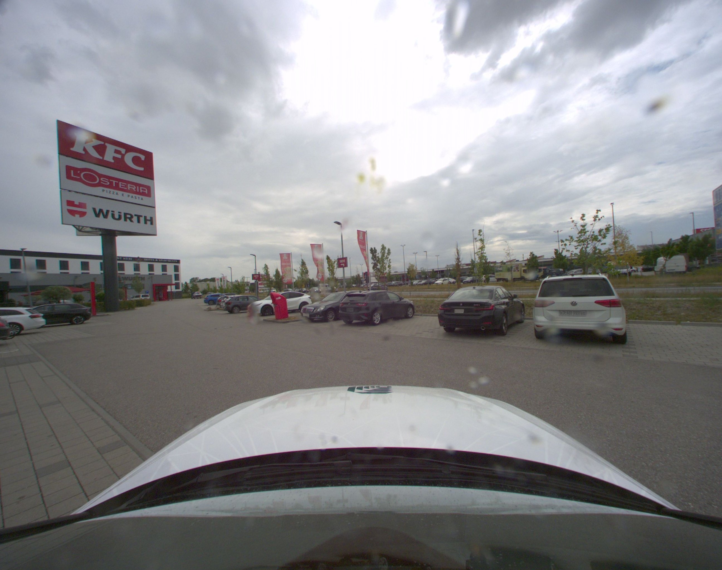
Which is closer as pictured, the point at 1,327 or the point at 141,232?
the point at 1,327

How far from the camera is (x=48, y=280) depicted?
170 ft

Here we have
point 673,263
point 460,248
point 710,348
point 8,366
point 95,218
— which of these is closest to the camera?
point 710,348

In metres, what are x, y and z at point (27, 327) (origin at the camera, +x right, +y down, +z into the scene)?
(-17.58, 2.27, 14.02)

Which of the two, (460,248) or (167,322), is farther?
(460,248)

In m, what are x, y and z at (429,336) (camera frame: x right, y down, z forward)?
(1.93, 1.59, 8.20)

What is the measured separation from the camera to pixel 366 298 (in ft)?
36.9

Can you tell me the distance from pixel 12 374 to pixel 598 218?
20.4 m

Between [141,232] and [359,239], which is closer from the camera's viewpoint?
[359,239]

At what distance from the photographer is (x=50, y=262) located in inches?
2840

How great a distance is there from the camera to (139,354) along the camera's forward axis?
7.52m

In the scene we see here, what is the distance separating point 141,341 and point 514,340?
40.4 feet

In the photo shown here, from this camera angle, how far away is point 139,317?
23.2 m

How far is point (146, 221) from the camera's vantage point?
3348 cm

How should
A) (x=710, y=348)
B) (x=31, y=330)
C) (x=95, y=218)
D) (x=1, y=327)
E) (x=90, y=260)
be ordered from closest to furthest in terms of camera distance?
(x=710, y=348)
(x=1, y=327)
(x=31, y=330)
(x=95, y=218)
(x=90, y=260)

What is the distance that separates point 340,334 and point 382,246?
1260 centimetres

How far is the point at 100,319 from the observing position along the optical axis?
2291 centimetres

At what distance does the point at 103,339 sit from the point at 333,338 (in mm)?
9806

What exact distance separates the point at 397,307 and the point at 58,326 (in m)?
23.8

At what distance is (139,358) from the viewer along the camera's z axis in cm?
697

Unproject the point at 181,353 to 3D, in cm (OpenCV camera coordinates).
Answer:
(-507, 188, 741)

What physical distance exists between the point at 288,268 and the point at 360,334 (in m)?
28.1

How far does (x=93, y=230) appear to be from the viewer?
107ft
